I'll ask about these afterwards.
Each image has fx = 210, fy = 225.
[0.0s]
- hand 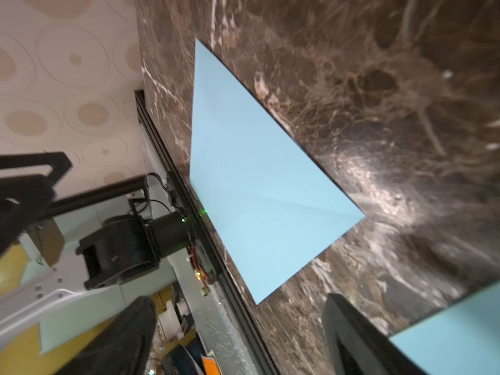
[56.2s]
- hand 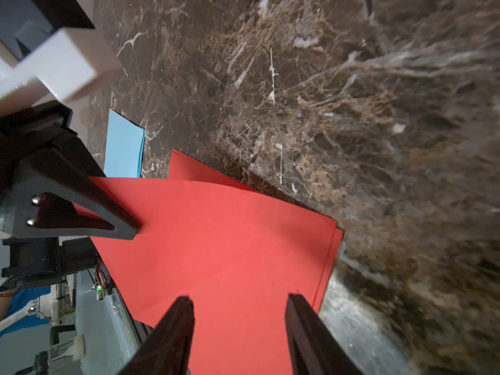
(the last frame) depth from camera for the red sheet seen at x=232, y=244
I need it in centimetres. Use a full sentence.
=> The image puts the red sheet seen at x=232, y=244 at a depth of 15.0 cm.
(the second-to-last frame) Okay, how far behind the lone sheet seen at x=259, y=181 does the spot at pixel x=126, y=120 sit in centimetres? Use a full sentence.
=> Depth-wise, the spot at pixel x=126, y=120 exceeds the lone sheet seen at x=259, y=181 by 32.2 cm.
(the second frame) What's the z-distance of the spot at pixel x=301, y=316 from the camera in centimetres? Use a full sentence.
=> The estimated depth of the spot at pixel x=301, y=316 from the camera is 7.9 cm.
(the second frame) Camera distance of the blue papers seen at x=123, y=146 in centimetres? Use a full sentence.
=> Seen from the camera, the blue papers seen at x=123, y=146 lie at a depth of 34.0 cm.
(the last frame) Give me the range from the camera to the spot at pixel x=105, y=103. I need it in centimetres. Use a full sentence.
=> The spot at pixel x=105, y=103 has a depth from the camera of 41.8 cm.
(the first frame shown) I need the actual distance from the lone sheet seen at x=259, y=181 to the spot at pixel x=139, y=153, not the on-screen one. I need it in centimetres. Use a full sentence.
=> As the crow flies, the lone sheet seen at x=259, y=181 to the spot at pixel x=139, y=153 is 53.4 cm.
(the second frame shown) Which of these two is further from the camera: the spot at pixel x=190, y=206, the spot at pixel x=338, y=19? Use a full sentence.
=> Looking at the spot at pixel x=190, y=206 and the spot at pixel x=338, y=19, the one further back is the spot at pixel x=190, y=206.
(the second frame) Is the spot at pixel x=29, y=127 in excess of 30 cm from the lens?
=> no
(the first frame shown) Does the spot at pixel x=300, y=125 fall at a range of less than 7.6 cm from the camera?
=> no
